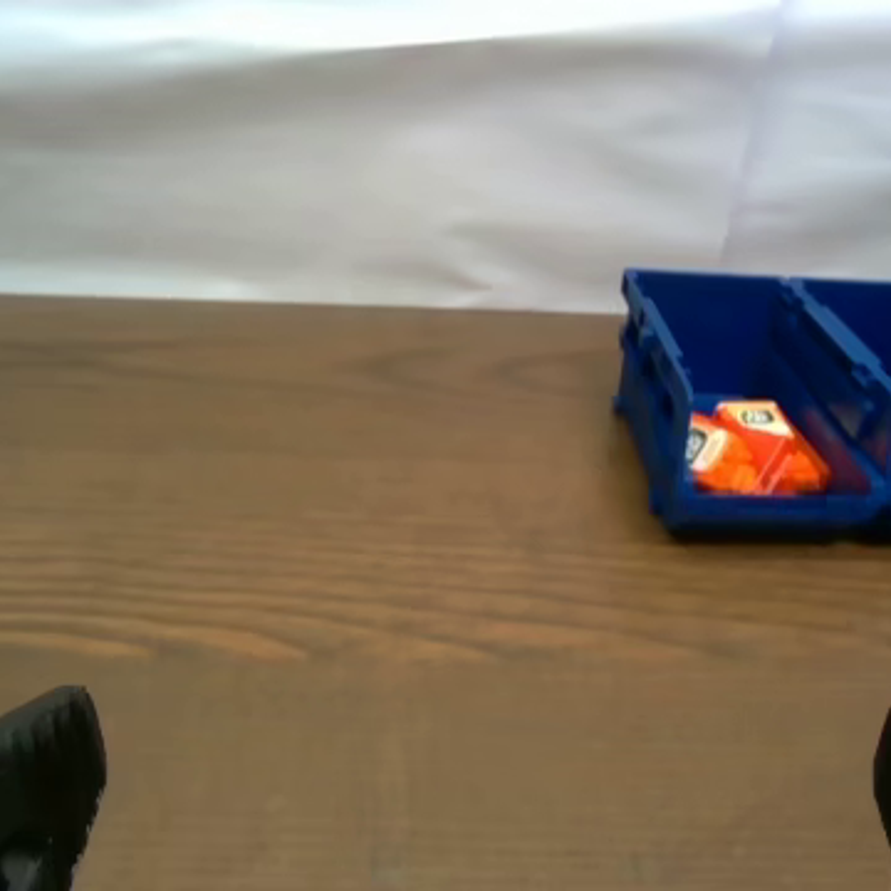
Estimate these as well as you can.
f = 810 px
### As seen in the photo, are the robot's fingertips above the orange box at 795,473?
No.

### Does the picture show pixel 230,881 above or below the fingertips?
Pixel 230,881 appears below the fingertips in the picture.

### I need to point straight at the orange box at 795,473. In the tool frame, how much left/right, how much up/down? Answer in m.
The alignment correction needed for the orange box at 795,473 in gripper coordinates is 0.138 m to the right and 0.110 m down.

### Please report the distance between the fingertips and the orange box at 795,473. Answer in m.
The Euclidean distance from the gripper fingertips to the orange box at 795,473 is 0.329 m.

